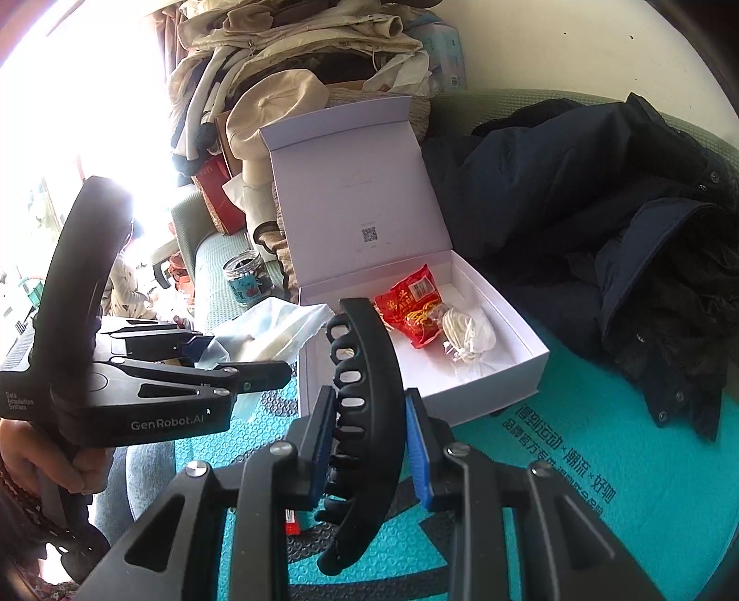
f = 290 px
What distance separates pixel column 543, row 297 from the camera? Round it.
approx. 30 cm

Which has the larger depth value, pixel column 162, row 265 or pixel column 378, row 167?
pixel column 162, row 265

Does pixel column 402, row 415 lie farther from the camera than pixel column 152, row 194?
no

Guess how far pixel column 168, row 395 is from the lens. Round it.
approx. 9 cm

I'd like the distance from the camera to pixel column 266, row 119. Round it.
approx. 40 cm

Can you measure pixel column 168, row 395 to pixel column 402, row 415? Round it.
approx. 10 cm

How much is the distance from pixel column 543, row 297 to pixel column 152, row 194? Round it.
approx. 183 cm

